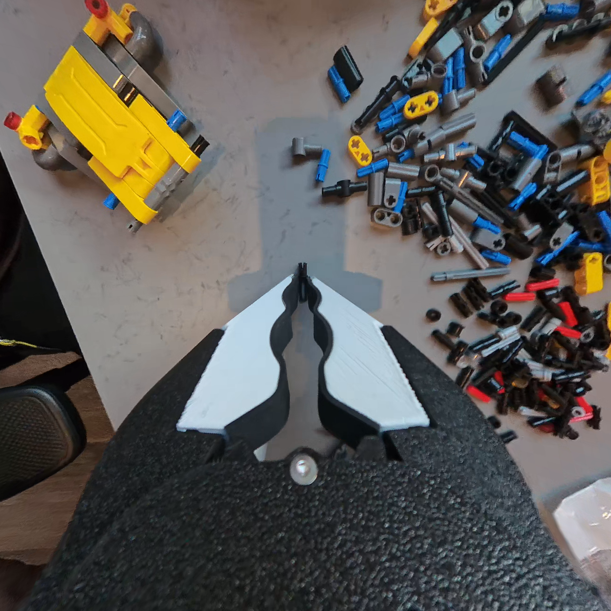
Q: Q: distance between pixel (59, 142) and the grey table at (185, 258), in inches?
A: Approx. 3.0 inches.
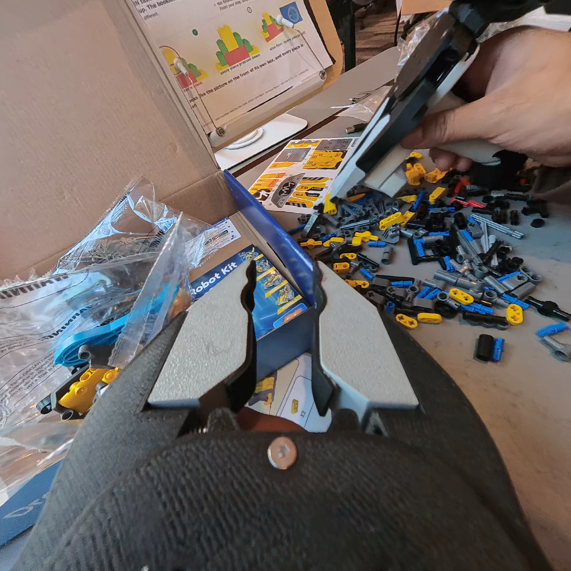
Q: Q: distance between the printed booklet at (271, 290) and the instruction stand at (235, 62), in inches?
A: Approx. 13.0 inches.
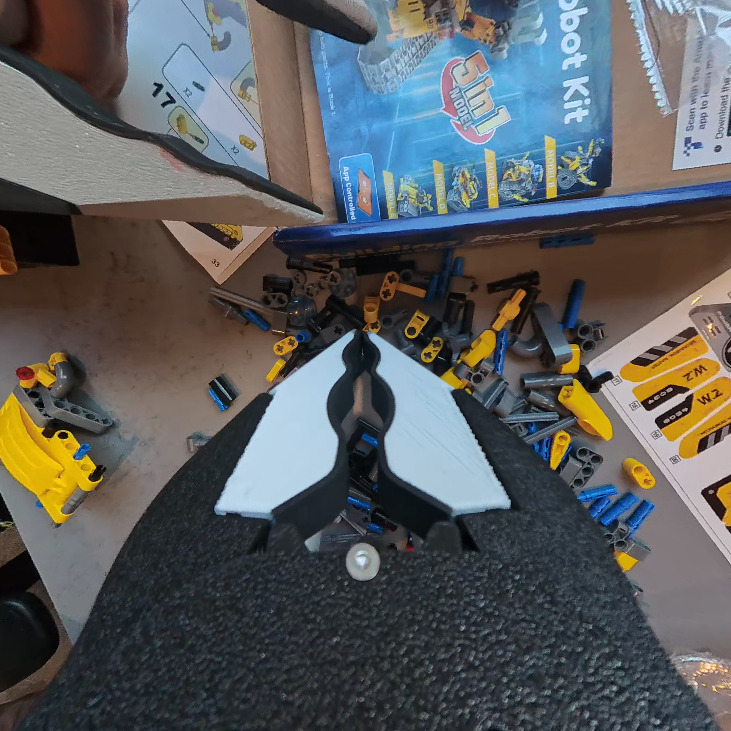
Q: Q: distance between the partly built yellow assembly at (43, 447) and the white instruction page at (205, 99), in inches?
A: Approx. 8.3 inches.
